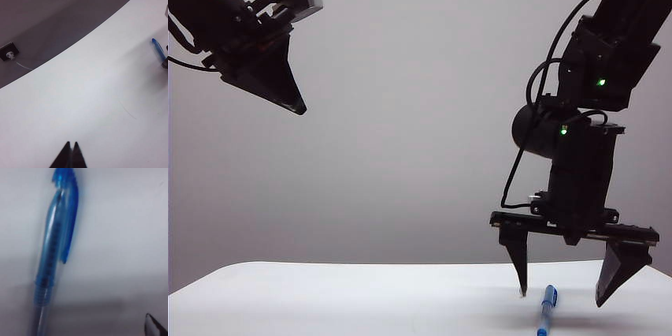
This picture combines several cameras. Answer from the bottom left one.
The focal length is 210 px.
Q1. what's the forward distance to the pen at [48, 278] from the fingertips along the approach axis
Give it in inches. A rough figure will do.
A1. Approx. 1 inch.

Q2. How far am I from the cap at [63, 206], measured at the fingertips? Give it in inches. A rough figure will do.
A2. Roughly 2 inches.

